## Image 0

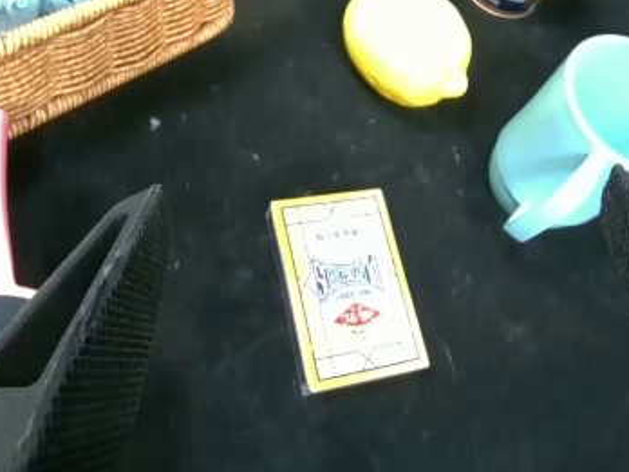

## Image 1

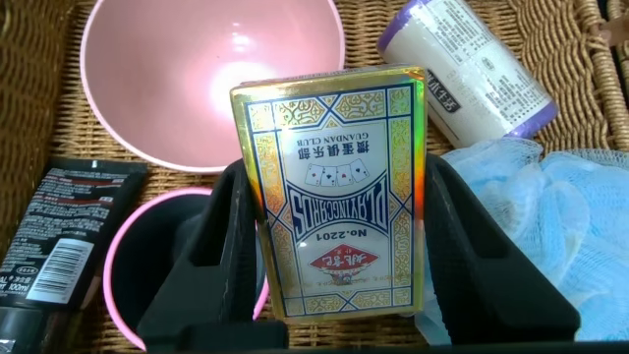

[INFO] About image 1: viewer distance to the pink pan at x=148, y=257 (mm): 196
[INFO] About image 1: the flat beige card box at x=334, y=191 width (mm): 60
